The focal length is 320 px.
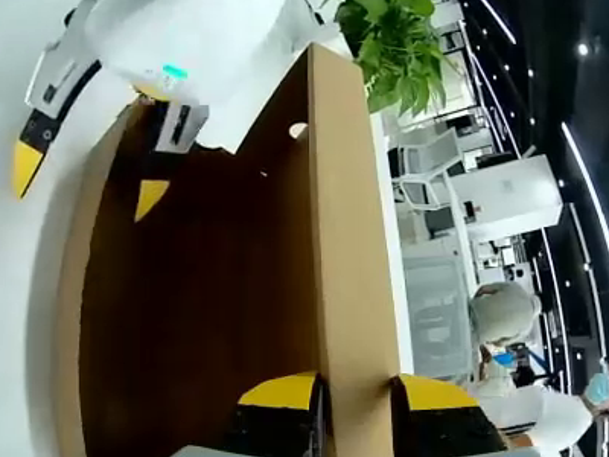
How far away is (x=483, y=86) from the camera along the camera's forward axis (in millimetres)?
4929

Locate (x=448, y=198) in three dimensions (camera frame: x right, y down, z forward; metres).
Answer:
(1.536, -0.325, 3.204)

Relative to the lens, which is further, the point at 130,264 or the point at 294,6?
the point at 294,6

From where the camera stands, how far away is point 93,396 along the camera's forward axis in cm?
20.5

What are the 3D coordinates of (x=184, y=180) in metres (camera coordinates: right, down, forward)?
(-0.121, -0.048, 0.307)

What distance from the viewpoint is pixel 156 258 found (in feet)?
0.956

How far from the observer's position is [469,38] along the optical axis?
484.6 cm

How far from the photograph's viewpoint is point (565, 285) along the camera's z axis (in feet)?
12.619

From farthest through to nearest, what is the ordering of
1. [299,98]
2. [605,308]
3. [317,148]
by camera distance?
[605,308]
[299,98]
[317,148]

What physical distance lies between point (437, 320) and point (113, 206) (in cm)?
105.8

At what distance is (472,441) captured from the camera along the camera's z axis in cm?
5.7

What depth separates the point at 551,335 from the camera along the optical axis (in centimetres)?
382.3

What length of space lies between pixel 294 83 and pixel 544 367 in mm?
5607

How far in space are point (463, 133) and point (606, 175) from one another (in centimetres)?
285.5

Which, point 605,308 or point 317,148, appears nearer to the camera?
point 317,148

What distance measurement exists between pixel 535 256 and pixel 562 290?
0.814 meters

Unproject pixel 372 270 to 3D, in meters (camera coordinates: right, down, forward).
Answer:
(0.027, 0.017, 0.128)

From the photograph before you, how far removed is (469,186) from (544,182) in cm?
125.4

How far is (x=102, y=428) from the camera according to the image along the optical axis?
197 millimetres

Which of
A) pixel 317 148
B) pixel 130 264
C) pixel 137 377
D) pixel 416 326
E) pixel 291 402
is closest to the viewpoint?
pixel 291 402

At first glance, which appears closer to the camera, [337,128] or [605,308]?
[337,128]

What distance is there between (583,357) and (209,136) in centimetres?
545.0

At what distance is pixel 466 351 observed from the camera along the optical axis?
0.961 meters
